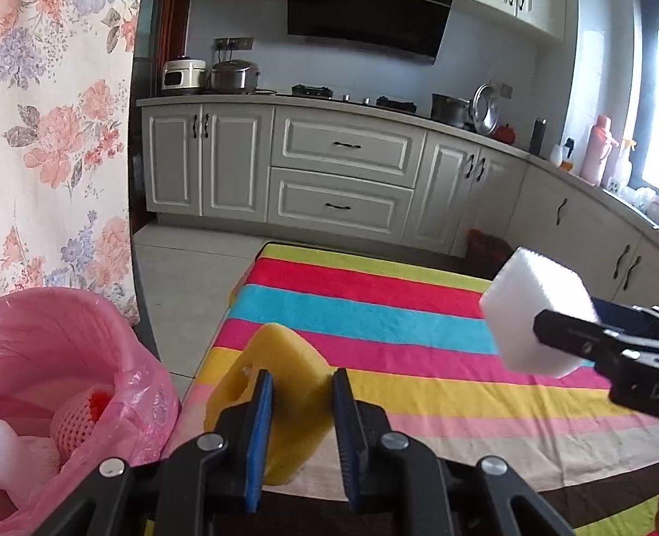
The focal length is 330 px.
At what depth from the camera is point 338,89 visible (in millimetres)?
1844

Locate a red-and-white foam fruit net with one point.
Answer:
(79, 415)

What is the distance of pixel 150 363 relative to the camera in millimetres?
170

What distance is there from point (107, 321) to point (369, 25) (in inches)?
79.09

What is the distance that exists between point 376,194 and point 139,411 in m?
1.61

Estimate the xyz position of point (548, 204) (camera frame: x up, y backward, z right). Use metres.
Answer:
(0.323, -1.278, 1.034)

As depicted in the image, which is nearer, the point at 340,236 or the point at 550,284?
the point at 550,284

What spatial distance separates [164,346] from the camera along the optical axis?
1051mm

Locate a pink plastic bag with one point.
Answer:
[13,333]

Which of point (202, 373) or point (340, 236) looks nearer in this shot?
point (202, 373)

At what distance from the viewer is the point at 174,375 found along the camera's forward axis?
3.117 feet

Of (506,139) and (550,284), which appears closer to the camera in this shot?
(550,284)

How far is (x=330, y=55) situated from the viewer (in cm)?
173.7

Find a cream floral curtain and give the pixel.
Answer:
(2,136)

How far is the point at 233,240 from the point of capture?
1772 millimetres

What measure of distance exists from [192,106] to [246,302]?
5.019 feet

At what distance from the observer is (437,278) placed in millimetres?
468

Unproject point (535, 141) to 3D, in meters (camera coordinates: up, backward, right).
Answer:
(0.705, -1.425, 1.116)

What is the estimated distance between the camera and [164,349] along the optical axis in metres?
1.04

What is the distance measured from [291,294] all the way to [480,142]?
59.10 inches

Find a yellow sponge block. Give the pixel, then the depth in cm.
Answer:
(289,376), 11.6 cm
